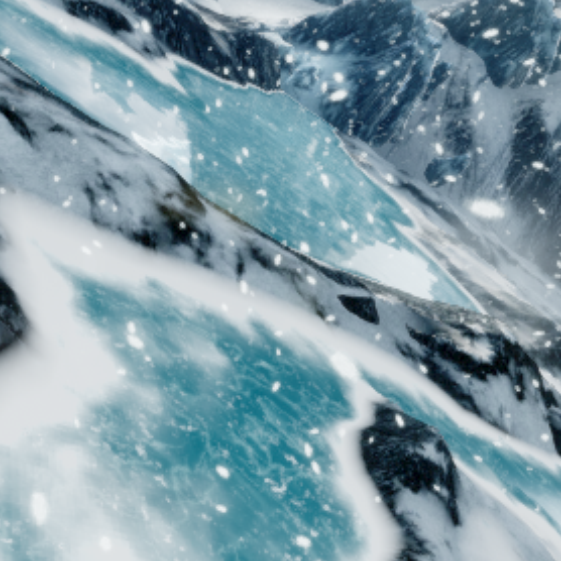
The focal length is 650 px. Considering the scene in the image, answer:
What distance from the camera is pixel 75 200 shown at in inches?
249

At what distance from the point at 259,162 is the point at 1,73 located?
867 centimetres

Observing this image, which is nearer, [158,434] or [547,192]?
[158,434]

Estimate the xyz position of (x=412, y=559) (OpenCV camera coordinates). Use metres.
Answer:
(1.04, 2.29, 5.33)

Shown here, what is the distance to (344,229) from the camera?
15.6 metres

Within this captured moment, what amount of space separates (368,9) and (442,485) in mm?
29031

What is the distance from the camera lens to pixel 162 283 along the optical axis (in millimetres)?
6628

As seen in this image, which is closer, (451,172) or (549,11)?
(451,172)

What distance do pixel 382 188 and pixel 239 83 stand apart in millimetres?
6342

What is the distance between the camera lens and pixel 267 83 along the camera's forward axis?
79.0 ft

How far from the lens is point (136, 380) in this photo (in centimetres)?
522

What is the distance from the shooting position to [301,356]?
7761 mm

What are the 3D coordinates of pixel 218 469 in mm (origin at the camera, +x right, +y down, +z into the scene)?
(-527, 1554, 5177)

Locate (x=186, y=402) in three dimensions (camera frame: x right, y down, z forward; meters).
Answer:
(-0.84, 1.06, 5.48)

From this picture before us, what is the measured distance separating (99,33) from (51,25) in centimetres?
183

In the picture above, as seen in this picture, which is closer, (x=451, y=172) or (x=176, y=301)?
(x=176, y=301)

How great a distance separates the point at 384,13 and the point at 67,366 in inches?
1214

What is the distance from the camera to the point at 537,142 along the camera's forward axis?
34.9 m

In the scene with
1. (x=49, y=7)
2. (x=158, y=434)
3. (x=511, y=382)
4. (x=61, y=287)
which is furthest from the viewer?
(x=49, y=7)

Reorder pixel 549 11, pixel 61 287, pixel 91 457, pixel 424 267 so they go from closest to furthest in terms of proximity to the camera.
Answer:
1. pixel 91 457
2. pixel 61 287
3. pixel 424 267
4. pixel 549 11

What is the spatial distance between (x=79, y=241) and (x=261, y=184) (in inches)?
314

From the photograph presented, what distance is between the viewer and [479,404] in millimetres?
10035

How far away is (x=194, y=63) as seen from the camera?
1800 centimetres
